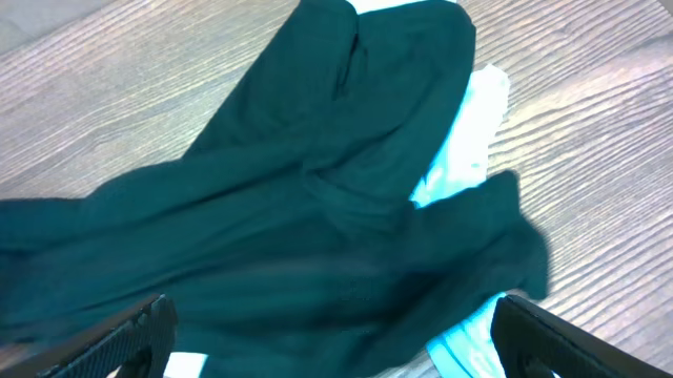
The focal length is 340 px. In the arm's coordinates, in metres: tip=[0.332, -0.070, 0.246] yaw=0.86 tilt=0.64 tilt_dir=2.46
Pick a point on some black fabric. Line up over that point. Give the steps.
Black fabric: pixel (317, 276)
Where the gripper would land: (339, 274)
Offset right in the image ≈ -0.023 m
Offset up in the image ≈ -0.003 m
Image right, in the arm's axes = (cos(yaw), sin(yaw)) = (cos(0.86), sin(0.86)) = (0.652, 0.758)
Image up, in the arm's axes = (-sin(yaw), cos(yaw)) = (-0.758, 0.652)
Move = offset right × image right + offset up × image up = -0.023 × (0.652, 0.758) + (-0.003) × (-0.758, 0.652) = (-0.013, -0.019) m
Target = tip + move = (0.332, -0.070) + (-0.013, -0.019) = (0.319, -0.089) m
Length of the move = √((-0.013)² + (-0.019)²) = 0.023 m
Lined up before the move (within 0.02 m)? 0.023 ≥ 0.02, so no
